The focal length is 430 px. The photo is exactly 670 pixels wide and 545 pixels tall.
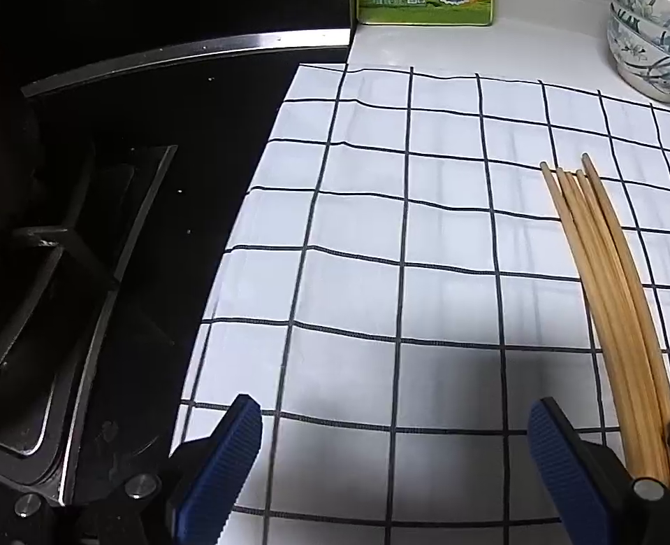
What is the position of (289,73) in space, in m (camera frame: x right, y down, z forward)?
(-0.039, -0.156, 0.310)

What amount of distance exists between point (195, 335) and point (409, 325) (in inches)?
4.02

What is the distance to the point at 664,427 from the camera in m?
0.143

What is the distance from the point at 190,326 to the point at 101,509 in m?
0.142

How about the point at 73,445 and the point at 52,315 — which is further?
the point at 52,315

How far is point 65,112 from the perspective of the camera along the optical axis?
1.104ft

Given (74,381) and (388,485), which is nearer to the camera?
(388,485)

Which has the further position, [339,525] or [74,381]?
[74,381]

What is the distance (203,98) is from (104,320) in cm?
18.8

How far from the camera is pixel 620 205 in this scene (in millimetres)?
214

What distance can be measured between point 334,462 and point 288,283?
3.18 inches

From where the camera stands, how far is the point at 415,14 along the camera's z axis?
0.332 meters

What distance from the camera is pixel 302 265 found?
199 millimetres

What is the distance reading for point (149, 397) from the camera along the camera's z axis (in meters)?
0.184

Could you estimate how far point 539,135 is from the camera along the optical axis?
9.57 inches

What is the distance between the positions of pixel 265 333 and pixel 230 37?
29.3 centimetres

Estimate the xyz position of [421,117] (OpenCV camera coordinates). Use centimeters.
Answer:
(5.2, -9.8, 25.3)

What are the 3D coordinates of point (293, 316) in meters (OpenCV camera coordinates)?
(-0.018, 0.019, 0.185)

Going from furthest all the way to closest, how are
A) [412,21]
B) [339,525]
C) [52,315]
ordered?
[412,21] > [52,315] > [339,525]

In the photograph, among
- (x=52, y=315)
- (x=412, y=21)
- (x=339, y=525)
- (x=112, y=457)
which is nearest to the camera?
(x=339, y=525)

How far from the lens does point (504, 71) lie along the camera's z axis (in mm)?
296

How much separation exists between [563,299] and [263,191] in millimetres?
164

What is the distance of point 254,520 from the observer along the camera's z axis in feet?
0.478
